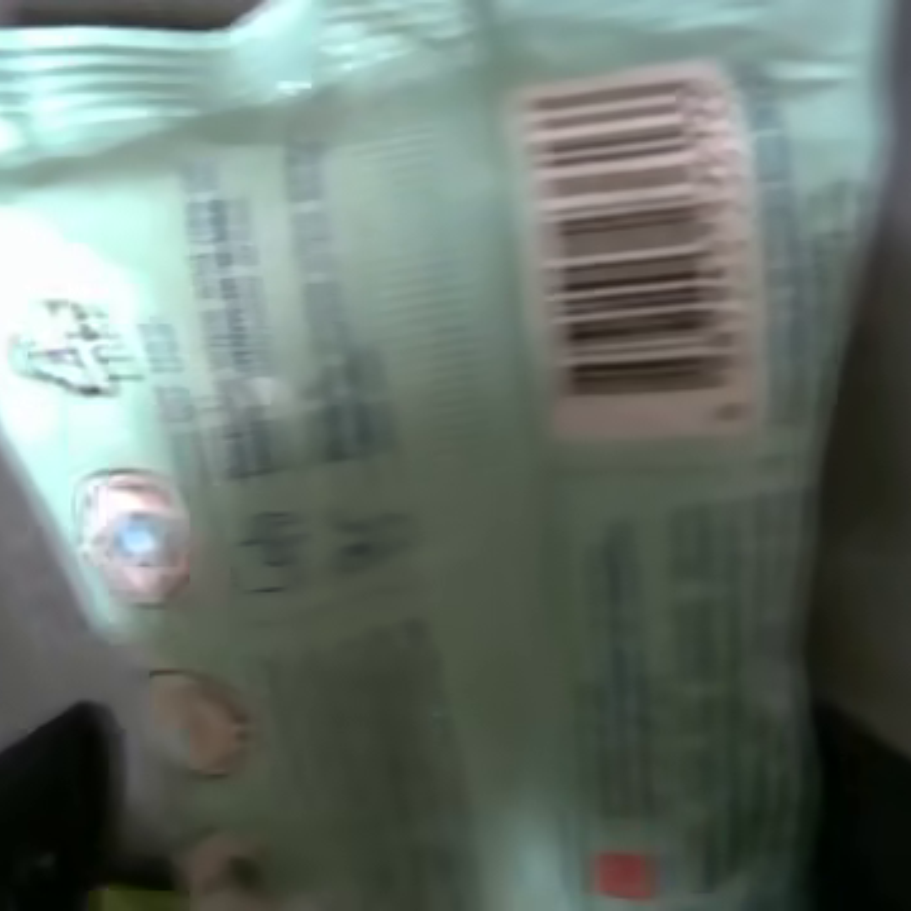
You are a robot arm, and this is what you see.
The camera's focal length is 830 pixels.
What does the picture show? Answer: It shows a blurry close-up of the printed side of a pale green plastic packet with a barcode.
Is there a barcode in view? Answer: Yes, there is a barcode on the packet.
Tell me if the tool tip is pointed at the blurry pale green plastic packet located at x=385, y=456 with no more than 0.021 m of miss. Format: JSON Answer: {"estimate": false}
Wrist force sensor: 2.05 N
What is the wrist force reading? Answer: The wrist force sensor reads 2.05 N.
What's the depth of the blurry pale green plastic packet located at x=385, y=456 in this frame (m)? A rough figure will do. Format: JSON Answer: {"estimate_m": 0.08}
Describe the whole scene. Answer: A shiny pale green packet fills most of the view, with blurred print, a barcode and a few small round pictures on it. Behind it is a plain greyish background. Dark shapes, likely parts of the gripper, show at the lower left and right edges.
